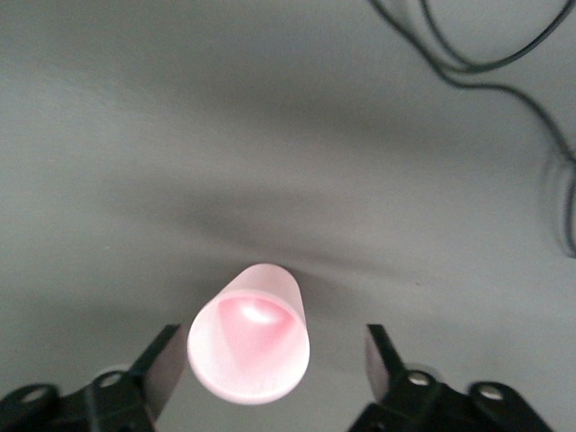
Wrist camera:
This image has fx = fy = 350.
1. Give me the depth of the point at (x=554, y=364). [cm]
27.9 cm
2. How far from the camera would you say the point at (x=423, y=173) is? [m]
0.260 m
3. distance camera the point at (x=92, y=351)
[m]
0.302 m
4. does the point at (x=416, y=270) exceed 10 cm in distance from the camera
Yes
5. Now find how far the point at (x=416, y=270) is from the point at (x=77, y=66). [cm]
30.4 cm
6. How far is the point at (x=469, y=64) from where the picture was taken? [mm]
246 mm
